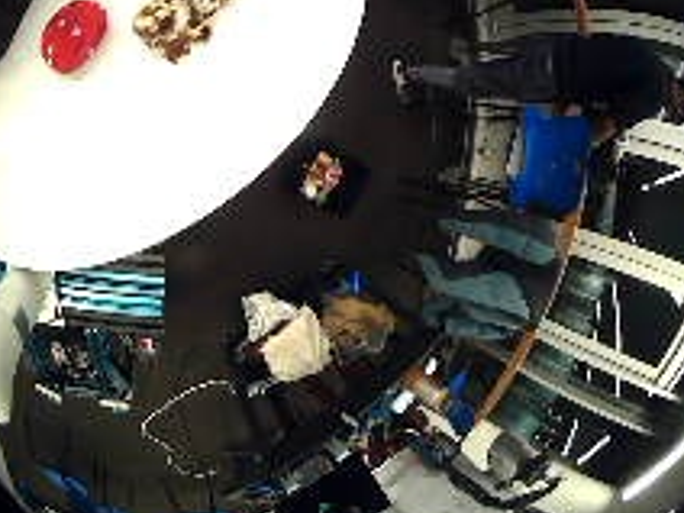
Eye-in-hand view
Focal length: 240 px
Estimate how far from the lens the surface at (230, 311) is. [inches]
I'd say 47.9in.
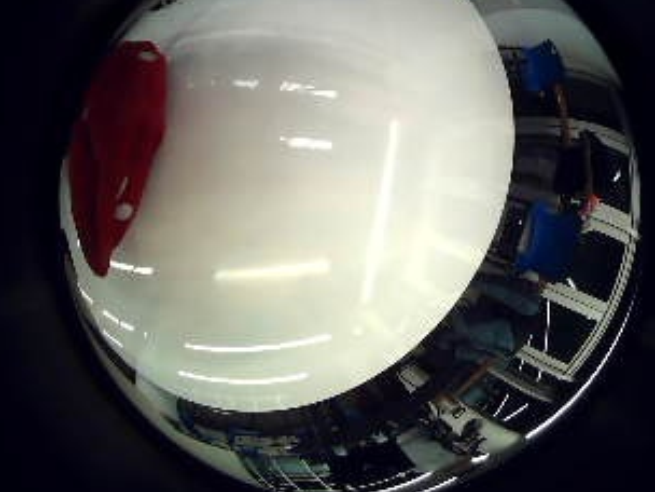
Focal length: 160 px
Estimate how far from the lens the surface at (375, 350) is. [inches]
I'd say 6.7in.
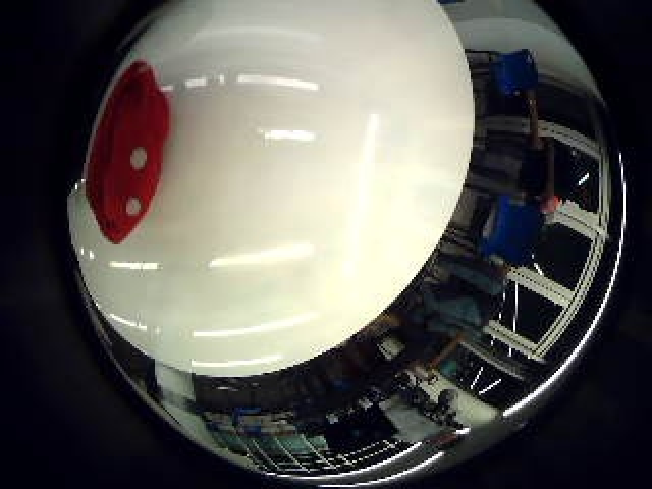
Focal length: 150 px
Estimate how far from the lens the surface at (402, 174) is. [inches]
I'd say 7.2in.
